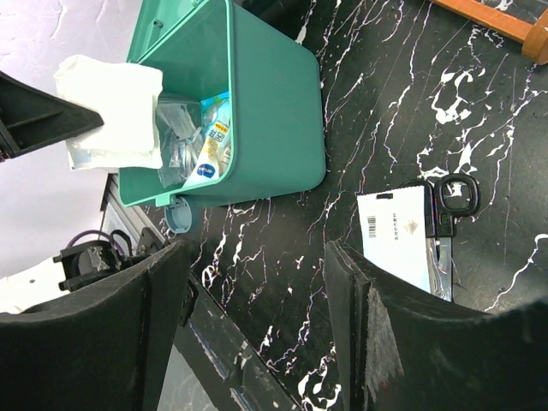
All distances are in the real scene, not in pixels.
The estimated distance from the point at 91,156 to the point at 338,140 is 246 mm.
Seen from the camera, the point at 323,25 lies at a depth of 347 mm.
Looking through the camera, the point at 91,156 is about 334 mm away.
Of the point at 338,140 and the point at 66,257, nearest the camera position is the point at 338,140.
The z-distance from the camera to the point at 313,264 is 344 mm.
